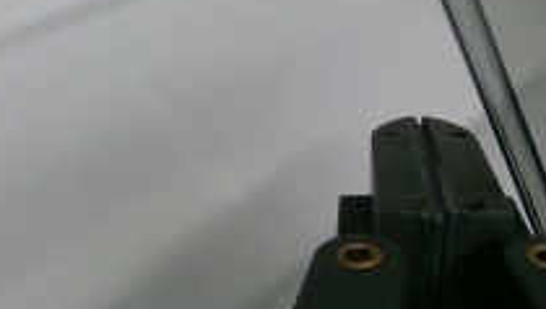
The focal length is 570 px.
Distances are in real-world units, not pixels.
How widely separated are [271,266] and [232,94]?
5.1 centimetres

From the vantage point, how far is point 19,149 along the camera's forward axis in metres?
0.146

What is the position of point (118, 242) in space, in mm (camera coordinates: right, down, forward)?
(-34, 20, 136)

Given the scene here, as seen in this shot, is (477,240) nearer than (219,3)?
Yes

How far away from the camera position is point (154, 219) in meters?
0.139

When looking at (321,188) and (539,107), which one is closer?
(321,188)

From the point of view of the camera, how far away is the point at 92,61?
16.2 cm

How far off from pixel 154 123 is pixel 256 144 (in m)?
0.027

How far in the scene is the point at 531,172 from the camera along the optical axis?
0.165m

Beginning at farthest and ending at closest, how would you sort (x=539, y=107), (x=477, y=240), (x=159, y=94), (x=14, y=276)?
(x=539, y=107), (x=159, y=94), (x=14, y=276), (x=477, y=240)

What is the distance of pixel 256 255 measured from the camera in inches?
5.38

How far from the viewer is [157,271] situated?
0.133m

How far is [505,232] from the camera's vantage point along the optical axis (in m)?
0.072

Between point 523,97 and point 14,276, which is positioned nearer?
point 14,276

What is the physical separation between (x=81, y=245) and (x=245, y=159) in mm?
43

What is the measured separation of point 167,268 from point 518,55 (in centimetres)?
13.8

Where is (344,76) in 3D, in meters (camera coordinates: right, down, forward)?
(0.022, -0.024, 0.170)

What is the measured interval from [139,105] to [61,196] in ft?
0.101

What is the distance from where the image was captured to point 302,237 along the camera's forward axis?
0.140 metres

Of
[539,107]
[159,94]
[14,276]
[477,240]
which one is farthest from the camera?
[539,107]

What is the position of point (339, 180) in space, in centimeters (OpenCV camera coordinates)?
(1.8, 0.7, 15.0)

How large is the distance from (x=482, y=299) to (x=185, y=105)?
104 mm

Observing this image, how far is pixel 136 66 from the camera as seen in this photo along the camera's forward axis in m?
0.163
